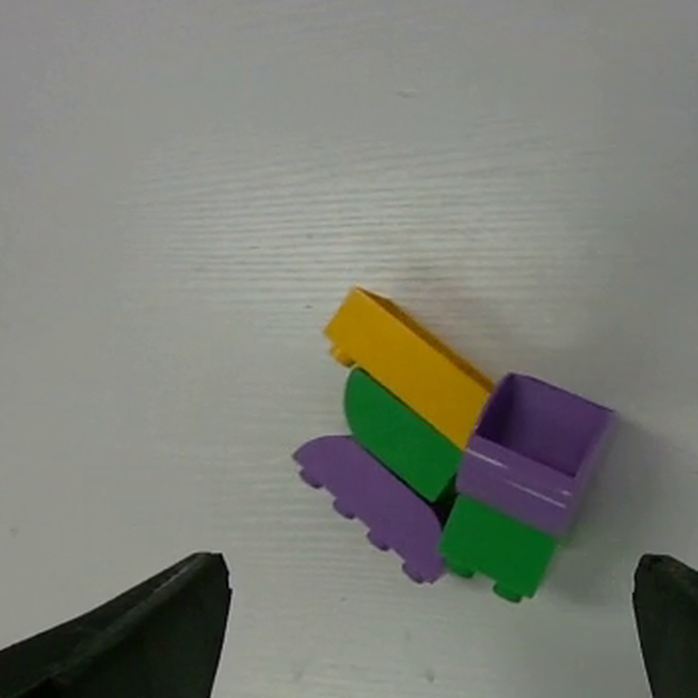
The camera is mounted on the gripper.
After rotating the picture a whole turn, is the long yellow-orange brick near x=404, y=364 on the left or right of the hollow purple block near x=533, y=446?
Left
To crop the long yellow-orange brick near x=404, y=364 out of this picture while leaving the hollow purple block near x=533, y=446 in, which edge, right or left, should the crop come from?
Left
